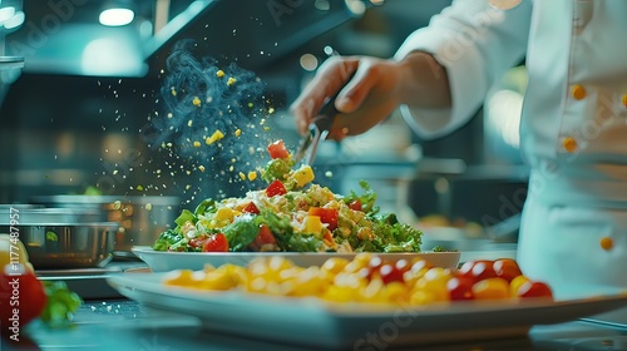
what length is the tossed salad greens
a. 0.50 m
b. 0.05 m
c. 0.24 m
d. 0.11 m
c
I'd like to know which is nearer the camera: the metal tongs at (316, 133) or the cherry tomato at (534, 290).
a. the cherry tomato
b. the metal tongs
a
Which would be longer on a tape measure, the cherry tomato at (534, 290) or the white plate at (242, 258)?
a. the white plate
b. the cherry tomato
a
